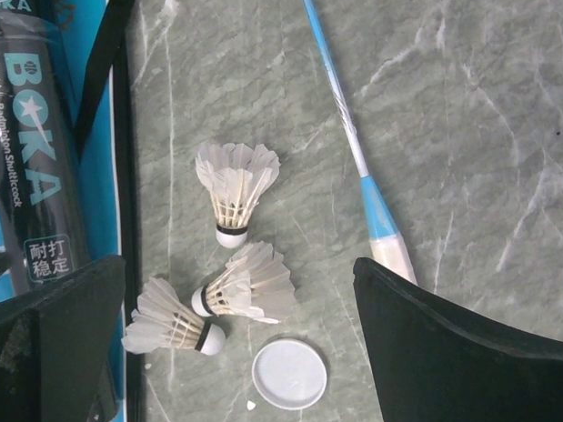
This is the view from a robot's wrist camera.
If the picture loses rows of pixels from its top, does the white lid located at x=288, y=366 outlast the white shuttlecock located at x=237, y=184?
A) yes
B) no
A)
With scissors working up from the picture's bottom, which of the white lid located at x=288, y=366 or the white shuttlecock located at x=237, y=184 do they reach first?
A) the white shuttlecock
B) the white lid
B)
